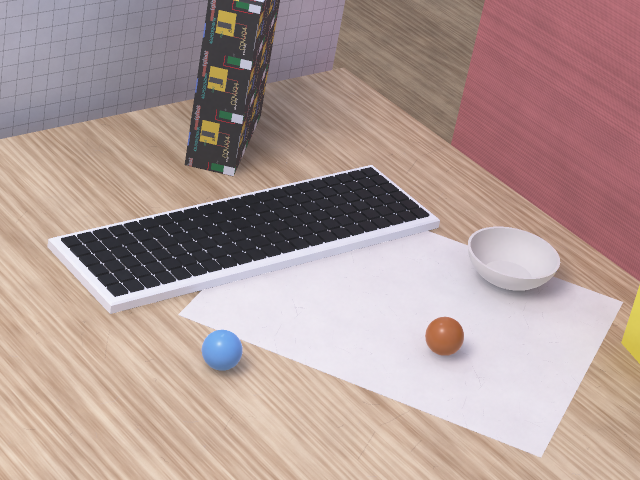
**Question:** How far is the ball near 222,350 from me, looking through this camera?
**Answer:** about 1.66 metres

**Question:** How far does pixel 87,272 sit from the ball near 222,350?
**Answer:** about 0.19 metres

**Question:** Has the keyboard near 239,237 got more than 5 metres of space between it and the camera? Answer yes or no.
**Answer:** no

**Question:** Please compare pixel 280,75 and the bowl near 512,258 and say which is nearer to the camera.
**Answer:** the bowl near 512,258

